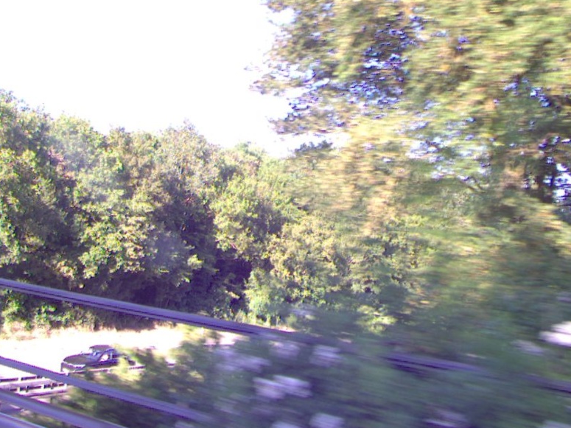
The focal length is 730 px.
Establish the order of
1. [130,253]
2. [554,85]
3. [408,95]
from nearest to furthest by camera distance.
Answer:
[408,95]
[554,85]
[130,253]

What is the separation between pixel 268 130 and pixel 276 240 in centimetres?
5637

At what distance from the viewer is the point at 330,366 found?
317cm

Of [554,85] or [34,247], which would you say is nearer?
[554,85]

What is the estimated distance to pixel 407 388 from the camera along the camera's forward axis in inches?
139

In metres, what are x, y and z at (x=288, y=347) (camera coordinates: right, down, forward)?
(0.01, 0.61, 3.45)

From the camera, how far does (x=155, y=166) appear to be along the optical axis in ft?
195

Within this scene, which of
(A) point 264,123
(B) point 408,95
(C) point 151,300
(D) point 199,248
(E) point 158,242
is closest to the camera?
(B) point 408,95

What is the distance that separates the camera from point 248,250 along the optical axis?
2782 inches

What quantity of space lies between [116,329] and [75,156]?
526 inches

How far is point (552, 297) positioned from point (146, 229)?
50.9 meters

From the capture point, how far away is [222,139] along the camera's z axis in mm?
71788

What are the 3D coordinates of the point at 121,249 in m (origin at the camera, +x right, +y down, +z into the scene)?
(-11.91, 2.45, 51.83)

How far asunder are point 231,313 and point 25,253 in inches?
955

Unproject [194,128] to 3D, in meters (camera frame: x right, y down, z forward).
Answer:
(-8.95, -7.99, 71.50)

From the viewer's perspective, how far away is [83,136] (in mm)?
55463

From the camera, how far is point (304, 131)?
54.7 ft

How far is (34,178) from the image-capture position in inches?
1984

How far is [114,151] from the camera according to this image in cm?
5666

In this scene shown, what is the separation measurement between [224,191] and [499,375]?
223ft

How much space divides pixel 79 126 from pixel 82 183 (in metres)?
5.74

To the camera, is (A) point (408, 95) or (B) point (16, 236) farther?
(B) point (16, 236)

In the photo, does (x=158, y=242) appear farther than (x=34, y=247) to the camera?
Yes
